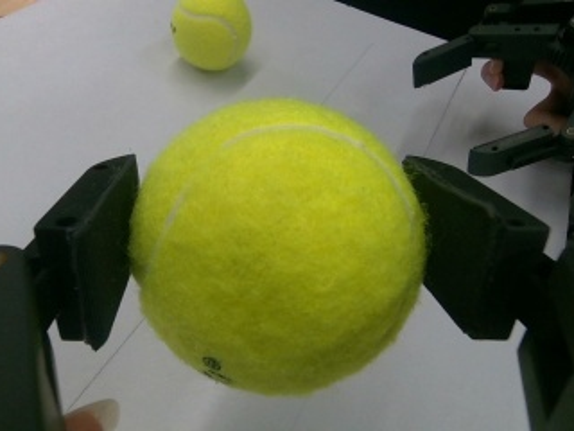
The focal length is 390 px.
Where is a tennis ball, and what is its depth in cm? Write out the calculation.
Position in the image: (210, 24)
Edges: (173, 35), (250, 35)
Size in pixels = 250 − 173 = 77 px
Actual size ≈ 6.2 cm
Depth = focal length × actual size ÷ size in pixels = 390 × 6.2 ÷ 77 = 31.4 cm
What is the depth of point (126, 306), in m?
0.21
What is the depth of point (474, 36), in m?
0.26
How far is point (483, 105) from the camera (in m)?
0.35
